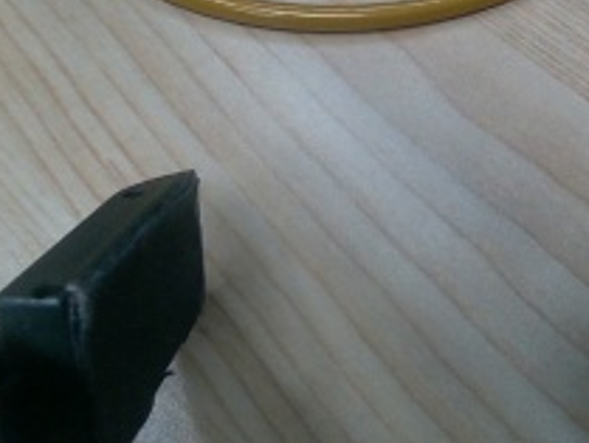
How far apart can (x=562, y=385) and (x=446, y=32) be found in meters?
0.107

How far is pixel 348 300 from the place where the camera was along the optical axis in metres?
0.135

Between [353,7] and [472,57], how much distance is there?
1.58 inches

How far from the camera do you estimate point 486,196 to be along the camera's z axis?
158 millimetres

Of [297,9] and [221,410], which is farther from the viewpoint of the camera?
[297,9]

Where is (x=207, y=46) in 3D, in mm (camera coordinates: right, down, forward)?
(-22, -46, 161)

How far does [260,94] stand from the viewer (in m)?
0.157

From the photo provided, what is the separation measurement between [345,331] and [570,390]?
0.184 ft

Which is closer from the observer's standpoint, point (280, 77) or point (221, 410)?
point (221, 410)

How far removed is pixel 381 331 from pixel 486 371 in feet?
0.085

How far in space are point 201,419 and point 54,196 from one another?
58mm

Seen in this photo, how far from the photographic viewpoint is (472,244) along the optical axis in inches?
5.92

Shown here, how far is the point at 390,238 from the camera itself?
0.478 ft

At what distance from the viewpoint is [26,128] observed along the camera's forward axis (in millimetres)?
148

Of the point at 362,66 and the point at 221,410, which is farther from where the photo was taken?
the point at 362,66

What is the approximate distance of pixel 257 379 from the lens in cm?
12.4

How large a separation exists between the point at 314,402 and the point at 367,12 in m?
0.107

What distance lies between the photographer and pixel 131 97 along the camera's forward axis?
0.152 m

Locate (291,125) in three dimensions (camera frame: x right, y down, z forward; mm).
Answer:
(0, -24, 154)

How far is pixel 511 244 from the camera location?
0.501ft

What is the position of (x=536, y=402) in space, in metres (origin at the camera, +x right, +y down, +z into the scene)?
(0.055, 0.041, 0.134)
